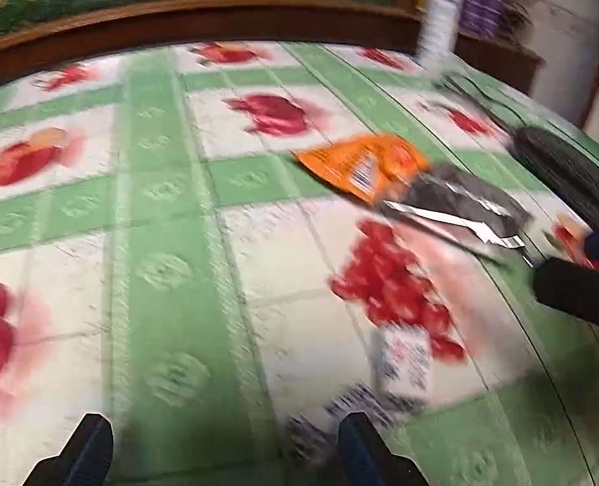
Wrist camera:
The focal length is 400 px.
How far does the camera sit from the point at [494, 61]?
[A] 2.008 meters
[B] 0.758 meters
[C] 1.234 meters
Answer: C
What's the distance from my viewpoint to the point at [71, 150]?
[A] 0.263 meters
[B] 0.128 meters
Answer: A
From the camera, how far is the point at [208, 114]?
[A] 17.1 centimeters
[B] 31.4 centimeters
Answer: B
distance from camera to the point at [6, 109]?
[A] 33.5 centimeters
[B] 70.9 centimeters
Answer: A
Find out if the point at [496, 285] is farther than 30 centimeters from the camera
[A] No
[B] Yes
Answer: A
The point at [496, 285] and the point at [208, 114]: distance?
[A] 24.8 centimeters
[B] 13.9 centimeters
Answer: A
